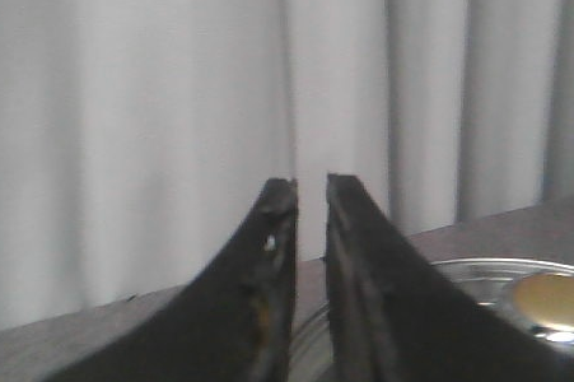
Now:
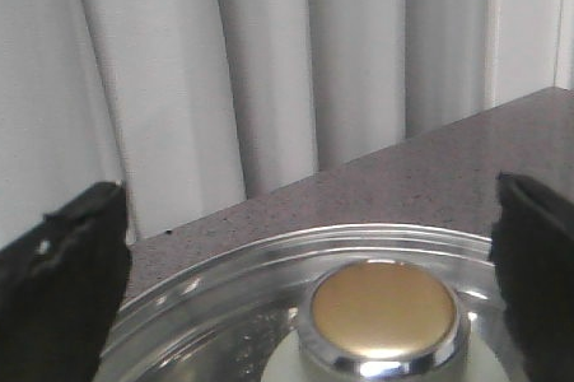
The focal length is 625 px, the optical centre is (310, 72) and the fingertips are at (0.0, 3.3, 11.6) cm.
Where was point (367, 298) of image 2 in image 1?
[554, 295]
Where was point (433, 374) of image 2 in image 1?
out of view
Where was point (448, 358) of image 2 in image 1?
out of view
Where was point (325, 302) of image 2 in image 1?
[523, 293]
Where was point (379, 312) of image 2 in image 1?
[564, 304]
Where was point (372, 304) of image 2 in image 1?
[558, 299]
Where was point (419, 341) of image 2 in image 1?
out of view
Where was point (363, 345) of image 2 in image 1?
[551, 322]
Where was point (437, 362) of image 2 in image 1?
out of view
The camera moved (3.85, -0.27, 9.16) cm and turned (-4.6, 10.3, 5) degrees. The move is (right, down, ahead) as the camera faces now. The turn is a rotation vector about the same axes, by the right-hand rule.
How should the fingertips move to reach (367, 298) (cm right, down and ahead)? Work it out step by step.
Same point in image 1: (554, 295)
Lens distortion: small
With the camera's turn undone = (554, 295) rotated by (4.6, -10.3, -5) degrees = (443, 214)
Disparity in y = 214 - 298 = -84 px
Pixels from centre = 214 - 72 = 142 px
Depth = (focal length · move down - pixels from centre · move ahead) / disparity = (625 · (-0.27) - 142 · 9.16) / (-84) = (-168.75 - 1300.72) / (-84) = -1469.47 / (-84) = 17.5 cm
Right of the camera = (x - centre x) · depth / focal length = (367 - 310) · 17.5 / 625 = 1.6 cm
Down from the camera = (y - centre y) · depth / focal length = (298 - 72) · 17.5 / 625 = 6.3 cm
Offset = (right, down, depth) - fingertips = (1.6, 6.3, 17.5) - (0.0, 3.3, 11.6) = (1.6, 3.0, 5.9) cm
Between the fingers? no
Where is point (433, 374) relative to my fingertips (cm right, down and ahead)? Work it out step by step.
Same point in image 1: out of view, so can't triangulate
Depth ≈ 15.6 cm
Right of the camera ≈ 3.0 cm
Down from the camera ≈ 7.4 cm
Offset = (right, down, depth) - fingertips = (3.0, 7.4, 15.6) - (0.0, 3.3, 11.6) = (3.0, 4.1, 4.0) cm
Between the fingers? no
